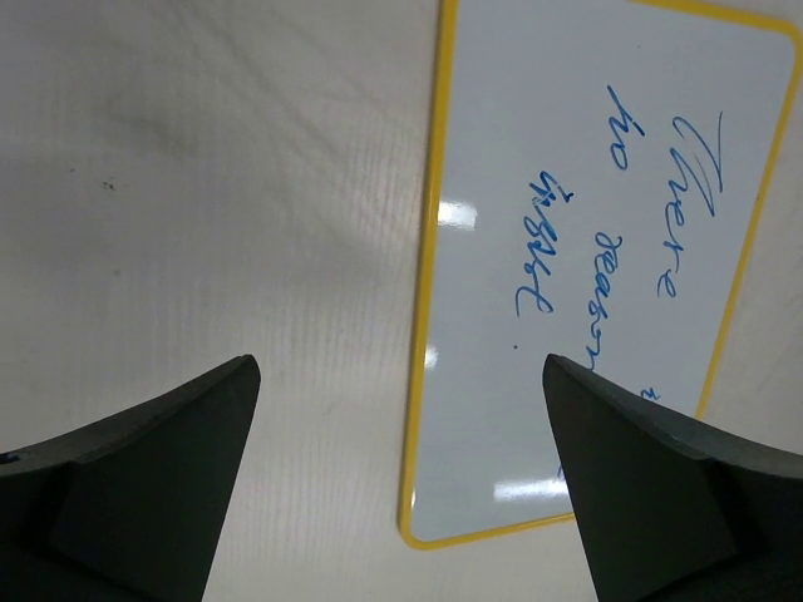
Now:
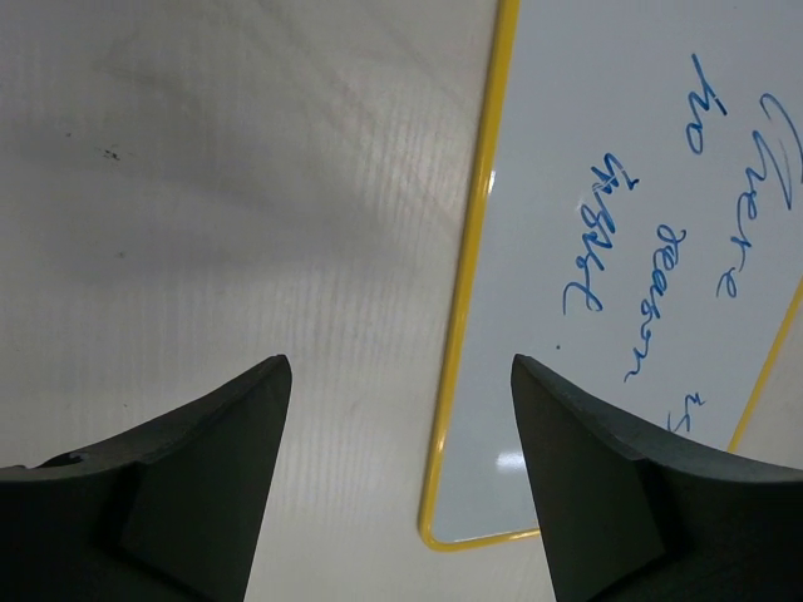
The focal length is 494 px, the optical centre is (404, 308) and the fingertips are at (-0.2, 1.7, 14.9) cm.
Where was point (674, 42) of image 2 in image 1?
[591, 74]
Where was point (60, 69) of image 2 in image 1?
[67, 116]
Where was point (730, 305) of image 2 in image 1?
[671, 303]
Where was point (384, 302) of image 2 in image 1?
[353, 311]
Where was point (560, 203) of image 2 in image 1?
[504, 216]
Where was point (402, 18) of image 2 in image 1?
[354, 64]
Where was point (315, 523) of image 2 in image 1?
[299, 524]
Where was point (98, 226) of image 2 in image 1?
[97, 248]
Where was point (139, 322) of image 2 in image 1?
[133, 333]
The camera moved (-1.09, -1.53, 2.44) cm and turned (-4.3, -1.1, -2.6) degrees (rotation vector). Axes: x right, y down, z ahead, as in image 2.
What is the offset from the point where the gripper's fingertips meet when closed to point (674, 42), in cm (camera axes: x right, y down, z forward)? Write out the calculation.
Match in image 1: (591, 74)
Lens distortion: small
Without the rotation = (591, 74) rotated by (4.3, 1.1, 2.6) degrees = (621, 34)
Disparity in x = 621 - 674 = -53 px
Pixels from centre = 621 - 404 = 217 px
Depth = (focal length * move right - pixels from centre * move ahead) / disparity = (494 * (-1.09) - 217 * 2.44) / (-53) = (-538.46 - 529.48) / (-53) = -1067.94 / (-53) = 20.1 cm
Right of the camera ≈ 11.1 cm
Down from the camera ≈ -11.0 cm
From the fingertips = (right, down, depth) - fingertips = (11.1, -11.0, 20.1) - (-0.2, 1.7, 14.9) = (11.3, -12.7, 5.2) cm
Is that point where the fingertips would close? no
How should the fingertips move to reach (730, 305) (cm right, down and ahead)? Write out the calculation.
Match in image 1: (671, 303)
Lens distortion: small
Without the rotation = (671, 303) rotated by (4.3, 1.1, 2.6) degrees = (685, 278)
Disparity in x = 685 - 730 = -45 px
Pixels from centre = 685 - 404 = 281 px
Depth = (focal length * move right - pixels from centre * move ahead) / disparity = (494 * (-1.09) - 281 * 2.44) / (-45) = (-538.46 - 685.64) / (-45) = -1224.1 / (-45) = 27.2 cm
Right of the camera ≈ 18.2 cm
Down from the camera ≈ -0.2 cm
From the fingertips = (right, down, depth) - fingertips = (18.2, -0.2, 27.2) - (-0.2, 1.7, 14.9) = (18.4, -1.9, 12.3) cm
Is that point where the fingertips would close? no
